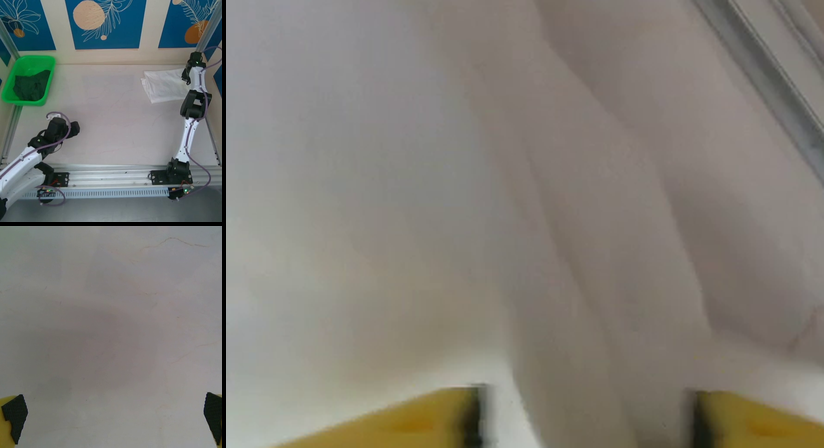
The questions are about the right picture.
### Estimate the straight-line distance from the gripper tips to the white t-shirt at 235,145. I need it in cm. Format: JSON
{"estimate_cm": 8.5}

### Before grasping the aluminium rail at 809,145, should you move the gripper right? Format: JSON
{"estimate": true}

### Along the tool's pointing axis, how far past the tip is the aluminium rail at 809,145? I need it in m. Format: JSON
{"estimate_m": 0.069}

